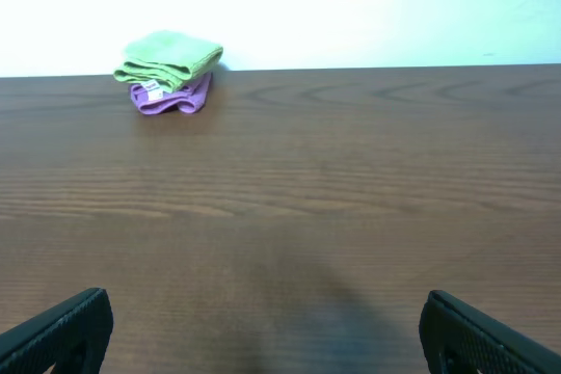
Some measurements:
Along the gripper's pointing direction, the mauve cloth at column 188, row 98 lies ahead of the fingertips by 398mm.
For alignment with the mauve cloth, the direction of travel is left.
